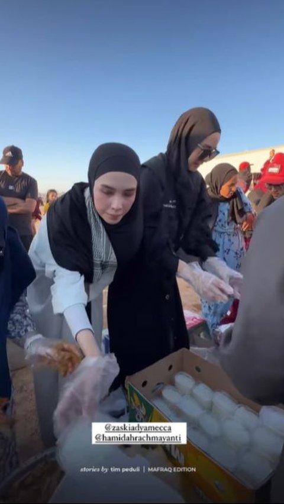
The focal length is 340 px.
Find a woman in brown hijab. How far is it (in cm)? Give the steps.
Location: (170, 249)
Edges: (141, 368), (200, 107)
Size in pixels = √((200 − 141)² + (368 − 107)²) = 268 px
Real size ≈ 118.0 cm
Distance = focal length × real size / size in pixels = 340 × 118.0 / 268 = 149.7 cm
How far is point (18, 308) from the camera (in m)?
1.197
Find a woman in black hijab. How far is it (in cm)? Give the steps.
Location: (82, 266)
Edges: (44, 441), (113, 143)
Size in pixels = √((113 − 44)² + (441 − 143)²) = 306 px
Real size ≈ 110.9 cm
Distance = focal length × real size / size in pixels = 340 × 110.9 / 306 = 123.2 cm
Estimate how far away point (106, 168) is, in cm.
118.3
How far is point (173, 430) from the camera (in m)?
0.925
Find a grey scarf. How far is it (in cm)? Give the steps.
Location: (99, 241)
Edges: (87, 187), (105, 271)
Size in pixels = √((105 − 87)² + (271 − 187)²) = 86 px
Real size ≈ 32.0 cm
Distance = focal length × real size / size in pixels = 340 × 32.0 / 86 = 126.5 cm
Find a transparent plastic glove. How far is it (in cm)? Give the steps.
Location: (84, 391)
Edges: (54, 432), (112, 354)
Size in pixels = √((112 − 54)² + (432 − 354)²) = 97 px
Real size ≈ 29.1 cm
Distance = focal length × real size / size in pixels = 340 × 29.1 / 97 = 102.0 cm
